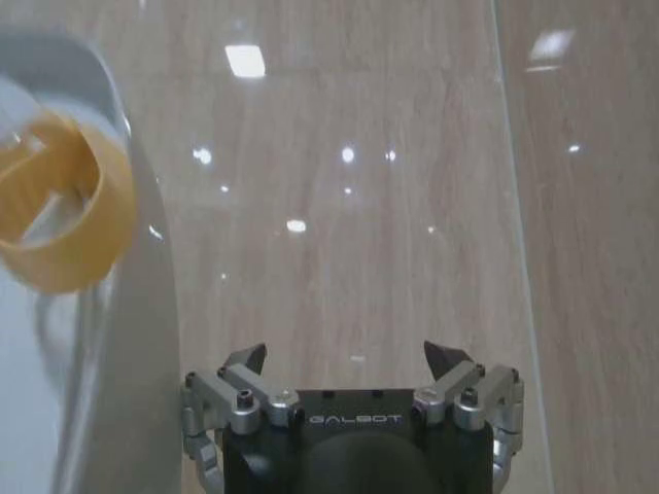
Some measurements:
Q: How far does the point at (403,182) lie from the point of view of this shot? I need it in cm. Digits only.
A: 70.0
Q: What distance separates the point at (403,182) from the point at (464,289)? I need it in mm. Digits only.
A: 206
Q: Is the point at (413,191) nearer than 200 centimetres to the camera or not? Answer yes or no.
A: Yes.
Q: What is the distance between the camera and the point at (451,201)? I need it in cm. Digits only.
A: 68.5
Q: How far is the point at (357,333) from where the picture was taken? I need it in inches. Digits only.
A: 24.8
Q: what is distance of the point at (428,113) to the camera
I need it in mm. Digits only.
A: 733
